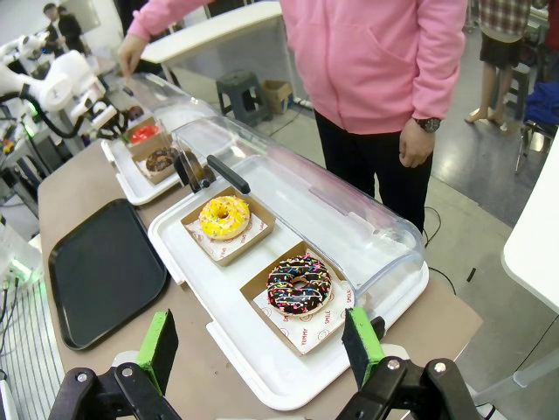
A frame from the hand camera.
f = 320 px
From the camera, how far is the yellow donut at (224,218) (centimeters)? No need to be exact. 58 cm
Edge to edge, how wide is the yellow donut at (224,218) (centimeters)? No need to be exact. 9 cm
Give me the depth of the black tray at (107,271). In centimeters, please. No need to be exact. 58 cm
